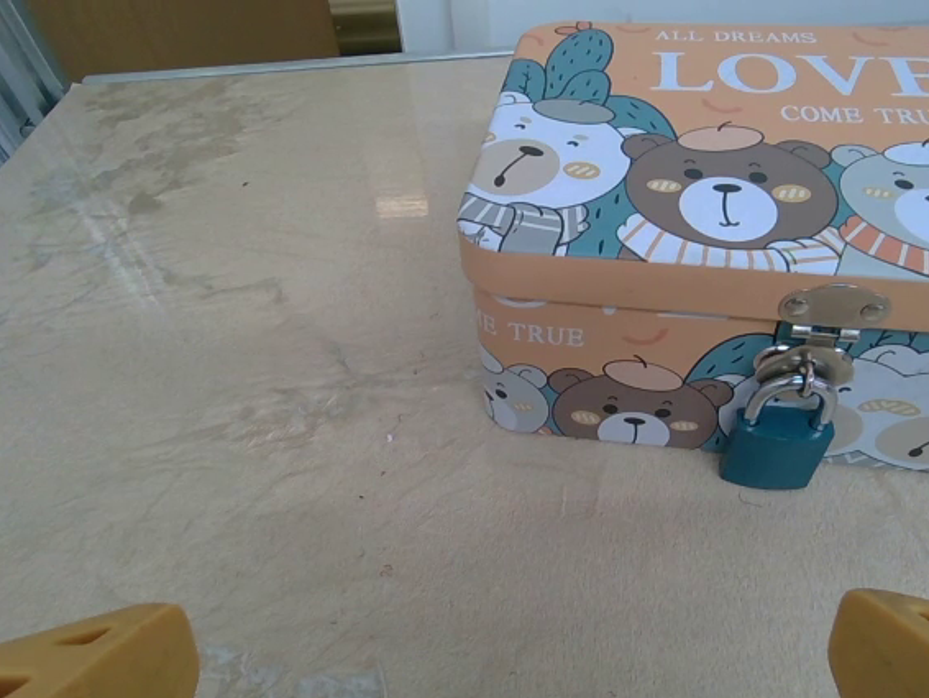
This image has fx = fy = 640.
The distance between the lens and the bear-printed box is 156 mm.
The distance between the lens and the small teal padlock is 169 mm.
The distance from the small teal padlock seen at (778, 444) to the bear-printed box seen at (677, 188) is 72 mm.
